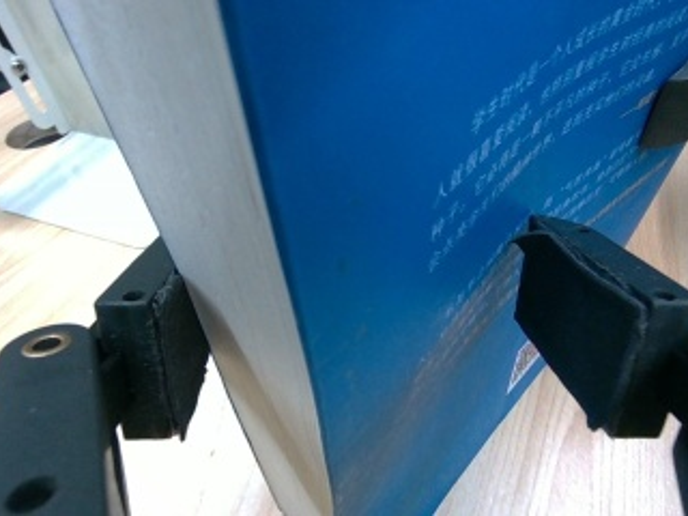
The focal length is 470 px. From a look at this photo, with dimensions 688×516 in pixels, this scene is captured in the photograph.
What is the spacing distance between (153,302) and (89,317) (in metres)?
0.184

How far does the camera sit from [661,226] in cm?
25.7

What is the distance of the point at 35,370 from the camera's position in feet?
0.201

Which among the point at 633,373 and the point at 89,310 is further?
the point at 89,310

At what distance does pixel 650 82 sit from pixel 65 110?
36.2cm

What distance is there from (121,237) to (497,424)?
220 mm

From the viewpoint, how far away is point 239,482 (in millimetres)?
173

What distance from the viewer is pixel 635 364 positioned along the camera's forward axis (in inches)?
2.80

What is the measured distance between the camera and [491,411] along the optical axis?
16.0cm

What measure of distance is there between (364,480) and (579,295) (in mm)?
51

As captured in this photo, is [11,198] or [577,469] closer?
[577,469]

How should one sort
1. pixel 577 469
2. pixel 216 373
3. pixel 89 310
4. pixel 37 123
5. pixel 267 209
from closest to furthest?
pixel 267 209
pixel 577 469
pixel 216 373
pixel 89 310
pixel 37 123

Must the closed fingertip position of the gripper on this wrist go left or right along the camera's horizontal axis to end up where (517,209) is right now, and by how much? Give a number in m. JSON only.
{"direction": "right", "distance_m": 0.021}

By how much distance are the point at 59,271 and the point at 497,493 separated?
23.9 cm

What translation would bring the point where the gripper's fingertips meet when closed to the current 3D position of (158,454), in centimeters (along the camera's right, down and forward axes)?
(-8.2, 7.5, 6.9)

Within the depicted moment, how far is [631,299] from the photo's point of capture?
70 millimetres

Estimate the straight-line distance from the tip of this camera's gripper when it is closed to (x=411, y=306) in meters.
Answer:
0.043

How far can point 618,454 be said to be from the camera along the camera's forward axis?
174 millimetres

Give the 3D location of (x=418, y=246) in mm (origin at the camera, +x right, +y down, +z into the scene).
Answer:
(10, -2, 62)

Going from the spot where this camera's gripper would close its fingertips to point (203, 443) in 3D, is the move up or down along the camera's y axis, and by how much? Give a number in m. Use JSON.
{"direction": "down", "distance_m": 0.071}

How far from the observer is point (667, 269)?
23.5 centimetres

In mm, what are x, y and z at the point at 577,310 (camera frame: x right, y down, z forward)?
(40, 9, 80)

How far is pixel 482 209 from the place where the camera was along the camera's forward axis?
0.235 ft

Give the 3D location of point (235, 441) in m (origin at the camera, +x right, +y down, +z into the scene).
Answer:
(-0.043, 0.073, 0.183)

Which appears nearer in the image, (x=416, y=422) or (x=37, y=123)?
(x=416, y=422)

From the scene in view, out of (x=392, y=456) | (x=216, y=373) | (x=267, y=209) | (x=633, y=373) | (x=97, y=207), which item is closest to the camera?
(x=267, y=209)

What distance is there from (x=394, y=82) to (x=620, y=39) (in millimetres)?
68
